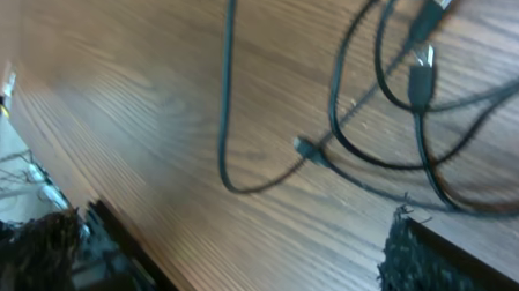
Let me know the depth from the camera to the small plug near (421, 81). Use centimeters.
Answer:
~25.4 centimeters.
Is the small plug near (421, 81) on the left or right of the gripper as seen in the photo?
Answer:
Right.
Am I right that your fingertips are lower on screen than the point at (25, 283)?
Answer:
No.
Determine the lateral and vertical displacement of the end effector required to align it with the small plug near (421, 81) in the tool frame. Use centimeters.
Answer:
12.6 centimeters to the right, 2.5 centimeters down.
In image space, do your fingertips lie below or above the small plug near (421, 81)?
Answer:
Below.
